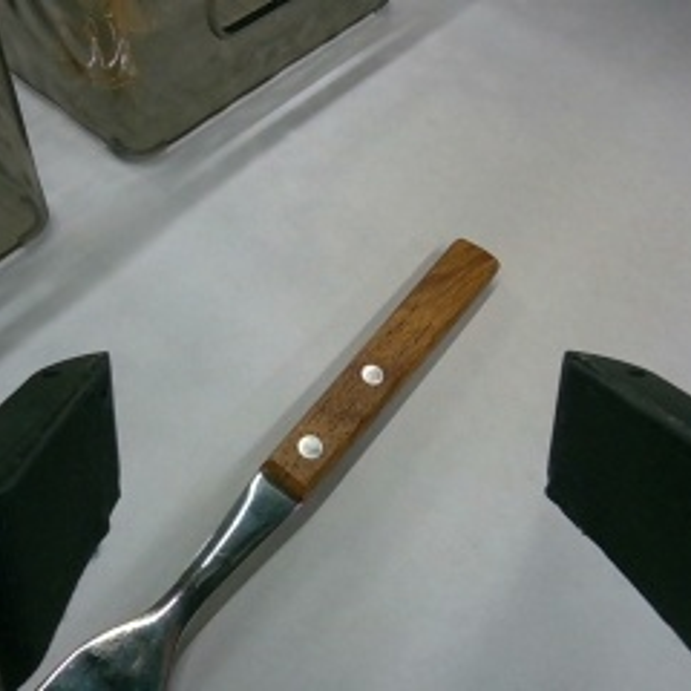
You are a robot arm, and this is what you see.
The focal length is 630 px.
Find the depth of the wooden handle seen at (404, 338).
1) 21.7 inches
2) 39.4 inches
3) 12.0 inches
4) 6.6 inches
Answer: 4) 6.6 inches
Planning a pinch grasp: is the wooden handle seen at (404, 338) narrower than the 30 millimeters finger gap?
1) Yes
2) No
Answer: 1) Yes
